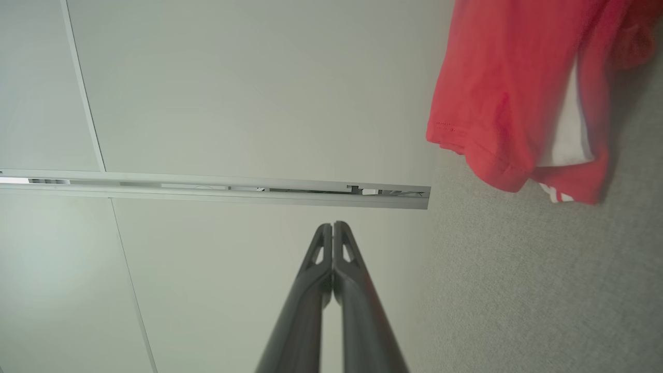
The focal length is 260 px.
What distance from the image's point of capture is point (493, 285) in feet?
0.765

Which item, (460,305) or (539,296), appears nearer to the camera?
(539,296)

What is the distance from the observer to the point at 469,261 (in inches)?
11.16

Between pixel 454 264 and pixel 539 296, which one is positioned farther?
pixel 454 264

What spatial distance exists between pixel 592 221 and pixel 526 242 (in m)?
0.056

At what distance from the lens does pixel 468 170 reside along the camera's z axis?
295 millimetres

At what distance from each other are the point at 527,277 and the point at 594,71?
146 millimetres

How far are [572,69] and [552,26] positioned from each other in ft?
0.087

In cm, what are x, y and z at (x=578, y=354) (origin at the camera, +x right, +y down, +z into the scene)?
(15.1, 10.2, 14.5)

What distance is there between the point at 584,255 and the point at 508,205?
7.5 centimetres

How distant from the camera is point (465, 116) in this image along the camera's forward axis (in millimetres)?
206

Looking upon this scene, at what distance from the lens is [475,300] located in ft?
0.864

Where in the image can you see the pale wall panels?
(233, 93)

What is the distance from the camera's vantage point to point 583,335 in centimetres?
14.4

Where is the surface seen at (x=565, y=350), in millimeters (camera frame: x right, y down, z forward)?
(151, 105, 154)

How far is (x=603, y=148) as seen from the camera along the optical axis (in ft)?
0.445

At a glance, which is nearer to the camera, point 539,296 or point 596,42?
point 596,42

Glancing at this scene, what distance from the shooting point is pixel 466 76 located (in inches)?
7.70
